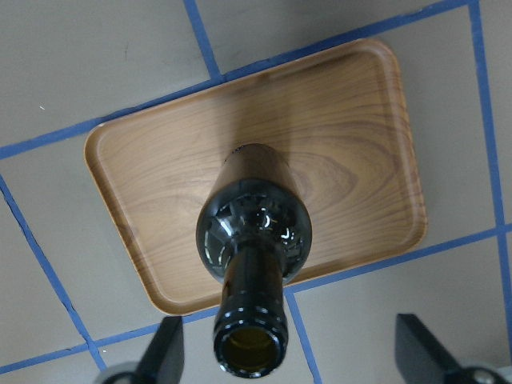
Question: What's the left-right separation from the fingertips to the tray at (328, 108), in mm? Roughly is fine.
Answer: Relative to the jaws, the side-to-side position of the tray at (328, 108) is 55 mm right.

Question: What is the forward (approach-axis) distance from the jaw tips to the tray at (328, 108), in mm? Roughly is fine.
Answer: The approach-axis offset between the TCP and the tray at (328, 108) is 210 mm.

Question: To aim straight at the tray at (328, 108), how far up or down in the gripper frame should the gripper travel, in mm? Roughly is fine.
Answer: From the hand camera's perspective, the tray at (328, 108) is offset from the gripper centerline by 118 mm up.

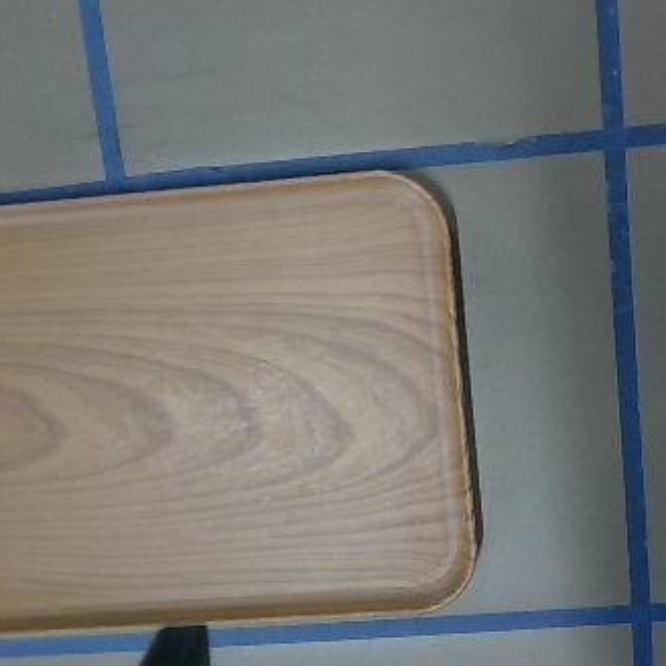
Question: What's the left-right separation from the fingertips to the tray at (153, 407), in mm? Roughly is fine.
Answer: Relative to the jaws, the side-to-side position of the tray at (153, 407) is 148 mm left.

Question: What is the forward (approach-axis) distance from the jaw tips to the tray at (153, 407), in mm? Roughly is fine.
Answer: The approach-axis offset between the TCP and the tray at (153, 407) is 319 mm.

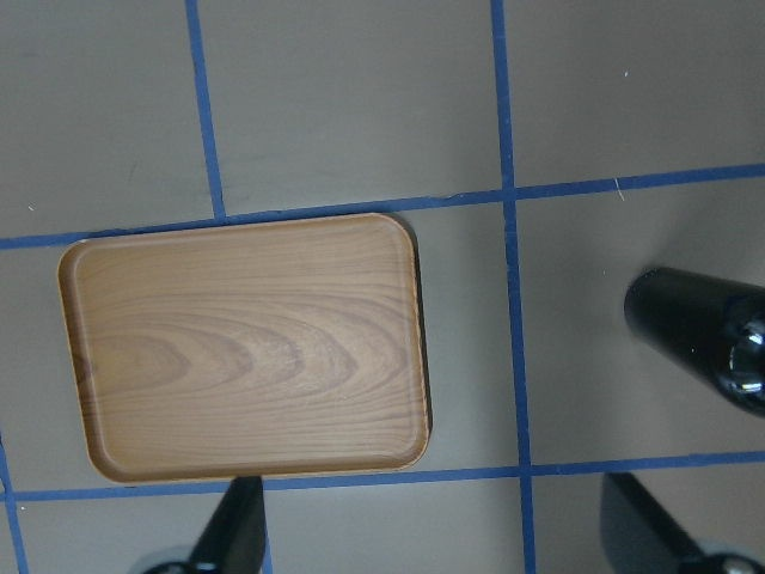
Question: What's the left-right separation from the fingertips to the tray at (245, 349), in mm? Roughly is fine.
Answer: Relative to the jaws, the side-to-side position of the tray at (245, 349) is 136 mm left.

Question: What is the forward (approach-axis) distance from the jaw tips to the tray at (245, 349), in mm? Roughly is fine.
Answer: The approach-axis offset between the TCP and the tray at (245, 349) is 326 mm.

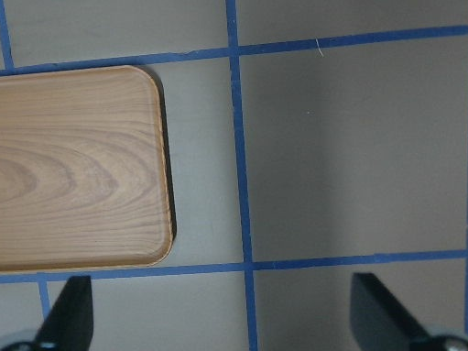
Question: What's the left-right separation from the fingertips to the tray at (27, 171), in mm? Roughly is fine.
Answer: Relative to the jaws, the side-to-side position of the tray at (27, 171) is 191 mm left.

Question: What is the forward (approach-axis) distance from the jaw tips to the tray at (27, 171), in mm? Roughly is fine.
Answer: The approach-axis offset between the TCP and the tray at (27, 171) is 318 mm.

